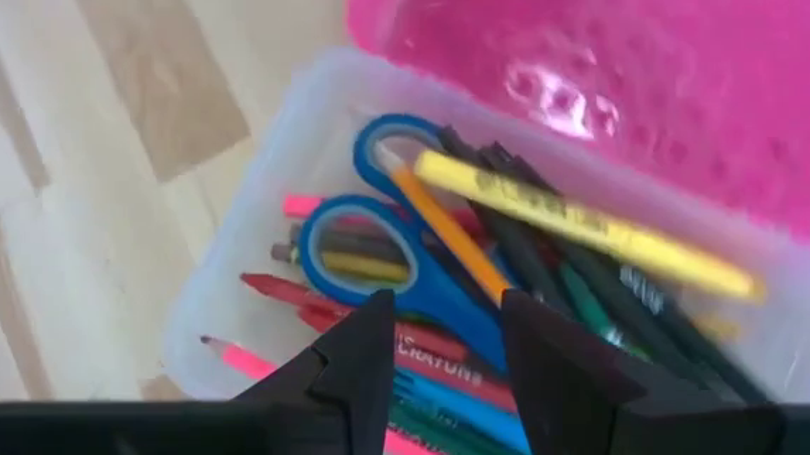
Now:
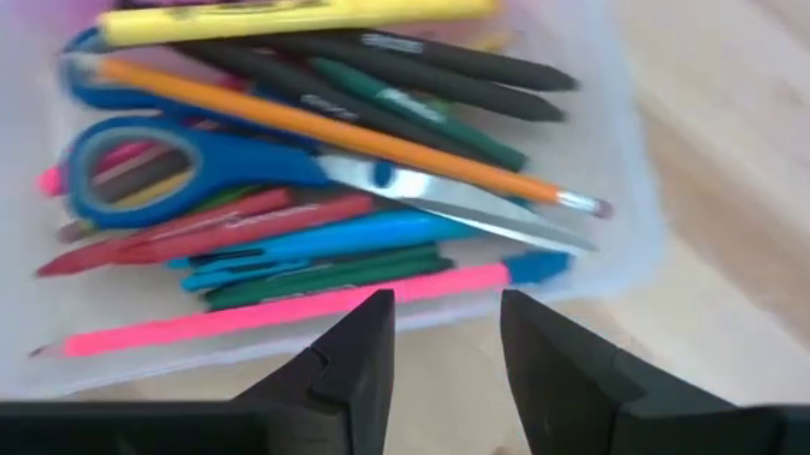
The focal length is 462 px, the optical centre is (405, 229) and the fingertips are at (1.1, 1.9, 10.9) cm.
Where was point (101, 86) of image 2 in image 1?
[374, 166]
